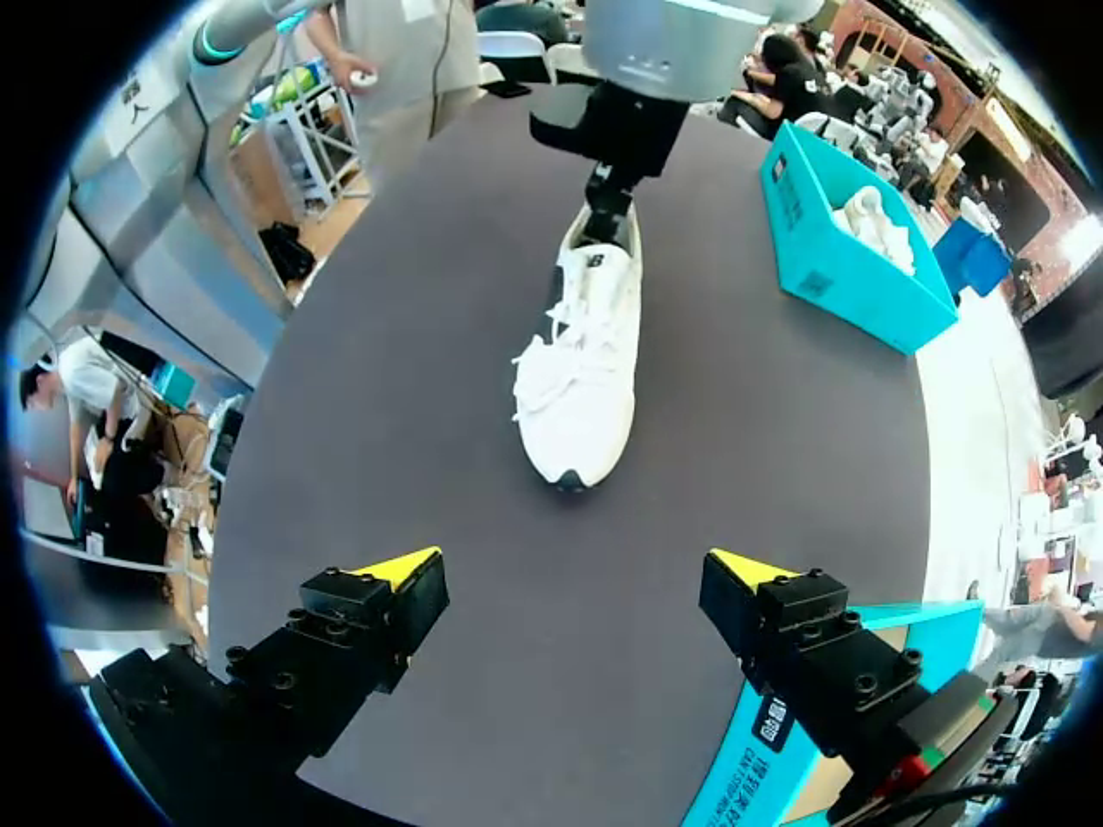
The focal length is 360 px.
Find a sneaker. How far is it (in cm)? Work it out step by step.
Position in the image: (578, 354)
Endpoints: (531, 341), (636, 348)
Size in pixels = sqrt((636 - 531)**2 + (348 - 341)**2) = 105 px
True size ~ 9.0 cm
Distance = focal length * true size / size in pixels = 360 * 9.0 / 105 = 30.9 cm
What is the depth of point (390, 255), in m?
0.403
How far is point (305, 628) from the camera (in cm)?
5.5
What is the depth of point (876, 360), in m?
0.413
